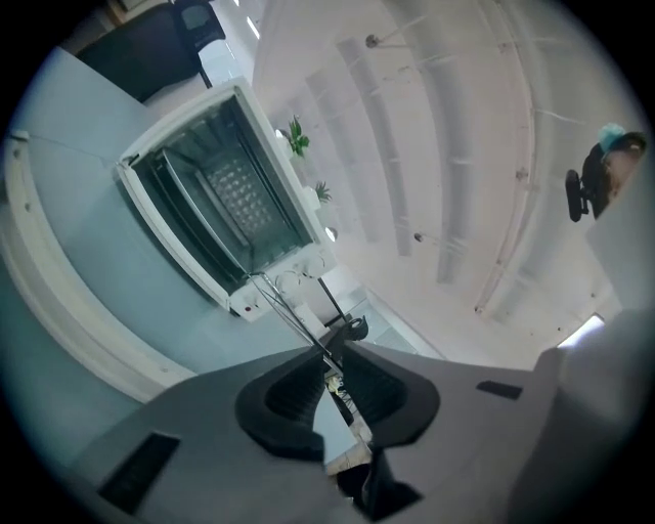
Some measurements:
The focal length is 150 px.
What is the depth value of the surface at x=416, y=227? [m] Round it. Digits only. 3.2
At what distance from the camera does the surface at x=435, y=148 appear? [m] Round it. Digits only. 1.9
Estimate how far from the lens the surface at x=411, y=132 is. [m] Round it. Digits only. 2.0
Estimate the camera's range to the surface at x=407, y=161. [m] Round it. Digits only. 2.4
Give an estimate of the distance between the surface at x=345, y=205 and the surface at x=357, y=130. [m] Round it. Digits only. 2.2
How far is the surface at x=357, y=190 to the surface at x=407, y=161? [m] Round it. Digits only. 1.7
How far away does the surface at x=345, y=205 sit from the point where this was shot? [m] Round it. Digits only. 4.6
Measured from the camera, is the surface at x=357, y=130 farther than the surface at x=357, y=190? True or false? false
